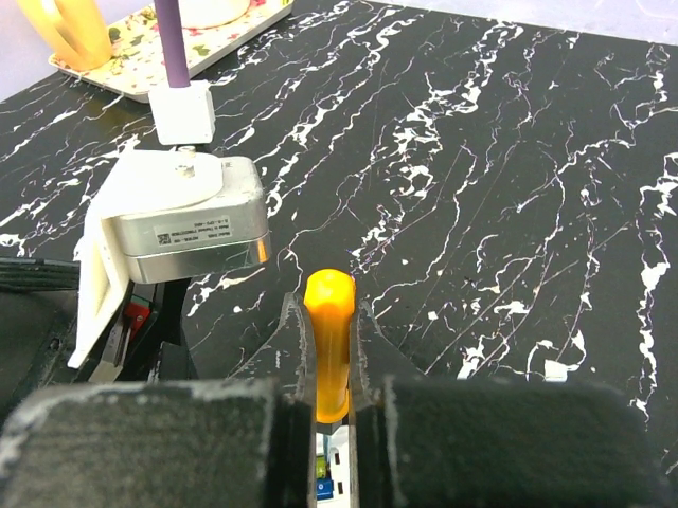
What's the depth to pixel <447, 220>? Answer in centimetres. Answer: 32.9 centimetres.
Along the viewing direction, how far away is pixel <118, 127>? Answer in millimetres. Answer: 458 millimetres.
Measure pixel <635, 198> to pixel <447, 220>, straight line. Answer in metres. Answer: 0.150 metres.
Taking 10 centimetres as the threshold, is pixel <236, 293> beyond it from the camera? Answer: Yes.
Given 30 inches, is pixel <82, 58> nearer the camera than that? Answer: Yes.
